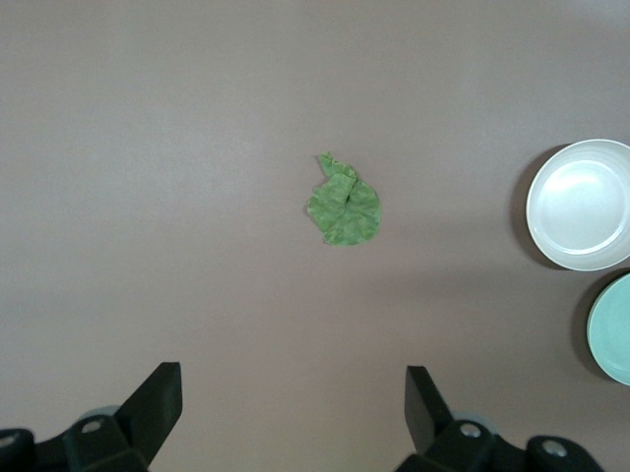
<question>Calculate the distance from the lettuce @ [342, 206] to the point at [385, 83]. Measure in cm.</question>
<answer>19.6 centimetres</answer>
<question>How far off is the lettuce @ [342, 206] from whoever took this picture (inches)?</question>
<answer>23.1 inches</answer>
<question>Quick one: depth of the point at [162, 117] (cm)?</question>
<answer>57.5 centimetres</answer>
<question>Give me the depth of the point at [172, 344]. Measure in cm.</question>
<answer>61.9 centimetres</answer>
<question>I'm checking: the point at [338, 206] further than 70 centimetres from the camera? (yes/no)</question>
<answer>No</answer>
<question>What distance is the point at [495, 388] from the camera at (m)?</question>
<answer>0.628 metres</answer>
